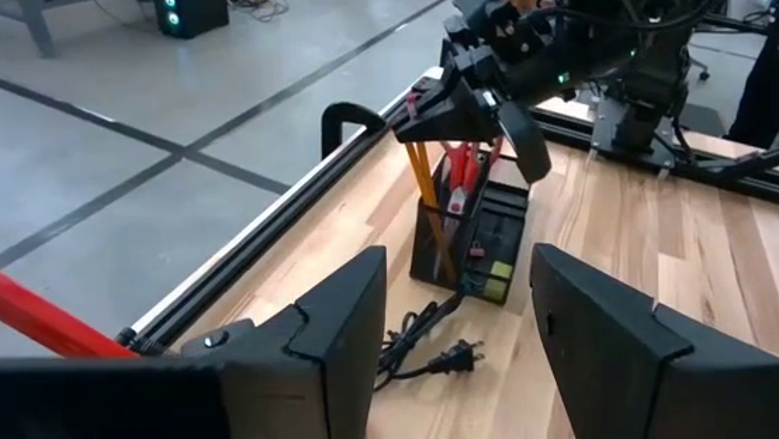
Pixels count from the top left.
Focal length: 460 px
Operator: If the gripper's fingertips can travel only 20 inches, is the pencil near <422, 183> out of reach?
Robot: no
Operator: gripper goes 9 inches forward, fingertips past the cup near <432, 220>?
Robot: no
